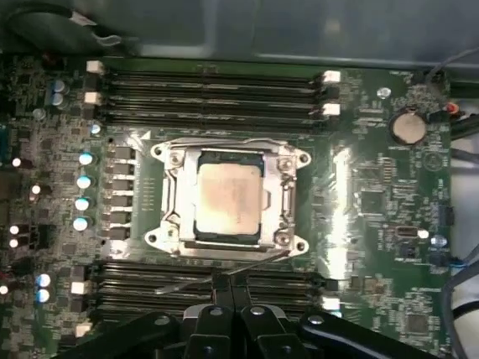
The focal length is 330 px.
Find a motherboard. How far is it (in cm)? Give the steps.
Position in the image: (166, 172)
Opposite edges: (7, 206), (450, 206)
Size in pixels = 450 - 7 = 443 px
Actual size ≈ 28.5 cm
Depth = focal length × actual size / size in pixels = 330 × 28.5 / 443 = 21.2 cm
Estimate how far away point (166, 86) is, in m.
0.219
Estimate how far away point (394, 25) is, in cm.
16.9
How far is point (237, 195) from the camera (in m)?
0.206
